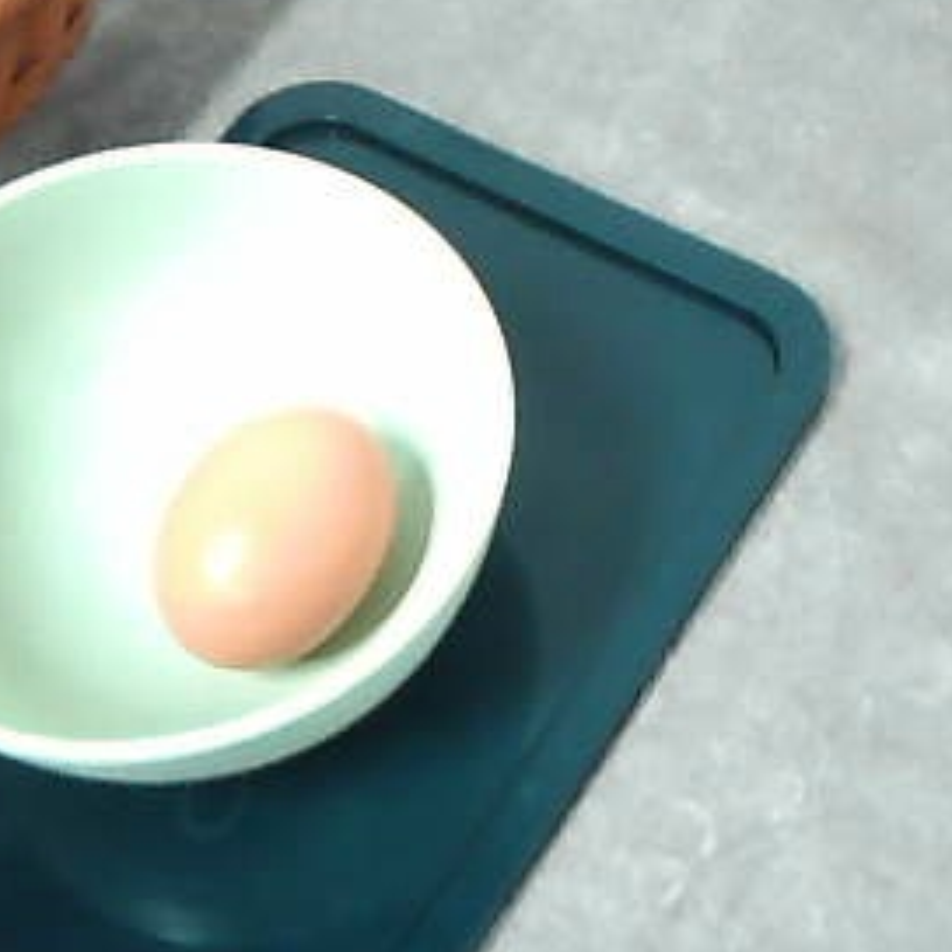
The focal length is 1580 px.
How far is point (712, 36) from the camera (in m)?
0.413
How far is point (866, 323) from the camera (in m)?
0.374
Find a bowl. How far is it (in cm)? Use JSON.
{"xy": [12, 404], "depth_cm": 33.4}
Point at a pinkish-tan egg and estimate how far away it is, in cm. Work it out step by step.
Position in the image: (285, 516)
Edge pixels: (214, 660), (337, 413)
Apparent size = √((337 − 214)² + (660 − 413)²) = 276 px
Physical size ≈ 5.5 cm
Depth = focal length × physical size ÷ apparent size = 1580 × 5.5 ÷ 276 = 31.5 cm
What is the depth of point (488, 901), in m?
0.313
